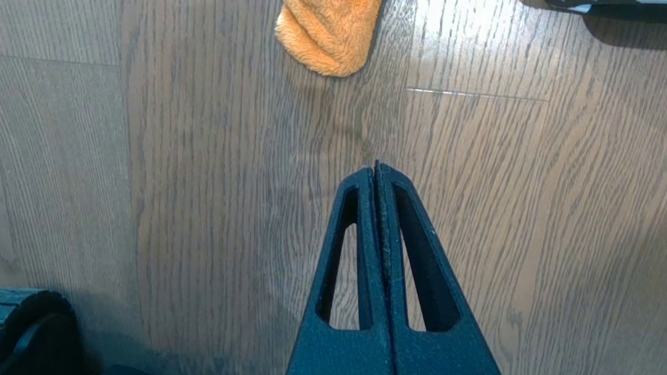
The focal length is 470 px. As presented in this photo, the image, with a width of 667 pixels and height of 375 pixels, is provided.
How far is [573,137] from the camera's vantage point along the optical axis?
413mm

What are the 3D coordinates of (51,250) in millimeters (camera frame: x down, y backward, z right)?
(65, -473, -293)

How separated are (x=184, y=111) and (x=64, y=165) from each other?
0.135 metres

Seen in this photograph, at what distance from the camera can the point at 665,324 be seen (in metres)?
0.474

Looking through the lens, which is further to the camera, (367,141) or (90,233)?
(90,233)

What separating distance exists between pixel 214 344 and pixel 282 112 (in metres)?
0.268

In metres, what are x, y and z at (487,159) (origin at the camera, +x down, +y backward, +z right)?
(-0.025, -0.422, 0.139)

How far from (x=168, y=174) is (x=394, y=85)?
226 millimetres

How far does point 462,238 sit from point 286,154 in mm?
188

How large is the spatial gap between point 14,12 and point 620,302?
0.632m

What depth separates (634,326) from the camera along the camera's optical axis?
0.476 meters

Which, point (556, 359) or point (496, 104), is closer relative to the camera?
point (496, 104)

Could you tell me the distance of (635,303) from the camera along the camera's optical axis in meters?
0.467

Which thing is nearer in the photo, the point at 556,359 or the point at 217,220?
the point at 217,220

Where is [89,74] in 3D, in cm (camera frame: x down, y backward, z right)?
(-10.1, -41.2, -21.9)

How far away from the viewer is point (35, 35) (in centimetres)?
40.3

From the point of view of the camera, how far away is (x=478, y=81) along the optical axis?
15.75 inches

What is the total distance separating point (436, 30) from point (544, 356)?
359 millimetres

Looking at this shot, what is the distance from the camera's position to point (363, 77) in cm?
40.2

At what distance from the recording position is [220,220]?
0.452 metres

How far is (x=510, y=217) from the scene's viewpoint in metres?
0.440
